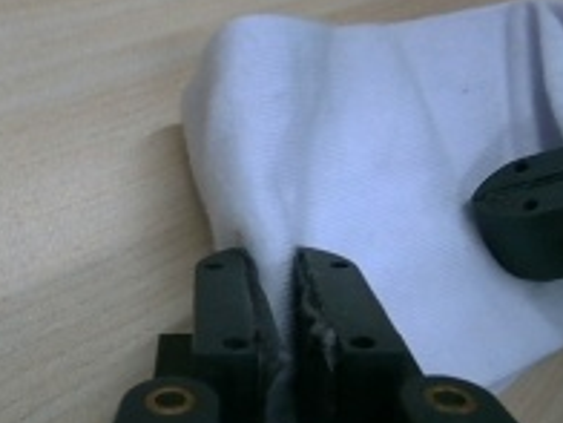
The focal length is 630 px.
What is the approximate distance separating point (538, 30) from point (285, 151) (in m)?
0.10

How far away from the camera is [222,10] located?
15.0 cm

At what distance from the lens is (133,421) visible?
63 mm

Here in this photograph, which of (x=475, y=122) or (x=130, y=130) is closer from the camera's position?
(x=130, y=130)

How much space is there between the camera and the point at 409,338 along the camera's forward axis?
4.28 inches

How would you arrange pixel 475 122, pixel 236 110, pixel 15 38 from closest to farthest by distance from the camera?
pixel 236 110
pixel 15 38
pixel 475 122

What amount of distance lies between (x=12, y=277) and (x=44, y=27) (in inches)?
2.09

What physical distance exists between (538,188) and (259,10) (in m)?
0.08

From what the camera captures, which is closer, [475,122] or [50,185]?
[50,185]

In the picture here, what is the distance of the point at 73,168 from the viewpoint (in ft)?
0.38

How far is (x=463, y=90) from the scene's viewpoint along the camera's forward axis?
0.15 metres

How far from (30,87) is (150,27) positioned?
33 mm

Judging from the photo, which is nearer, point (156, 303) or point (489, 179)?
point (156, 303)

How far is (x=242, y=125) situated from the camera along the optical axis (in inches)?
3.84

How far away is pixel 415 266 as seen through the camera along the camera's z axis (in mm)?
117

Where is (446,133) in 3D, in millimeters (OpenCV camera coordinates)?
(36, -17, 143)

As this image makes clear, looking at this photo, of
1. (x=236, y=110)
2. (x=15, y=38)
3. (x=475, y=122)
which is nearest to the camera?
(x=236, y=110)

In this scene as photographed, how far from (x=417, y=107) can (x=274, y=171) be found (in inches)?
2.03

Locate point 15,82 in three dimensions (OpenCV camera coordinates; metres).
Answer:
(-0.050, -0.024, 0.115)

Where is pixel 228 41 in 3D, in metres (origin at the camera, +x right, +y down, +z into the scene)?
(-0.009, -0.027, 0.103)

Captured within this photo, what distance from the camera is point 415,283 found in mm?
115

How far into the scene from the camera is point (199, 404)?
0.07m

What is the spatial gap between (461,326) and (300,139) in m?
0.05
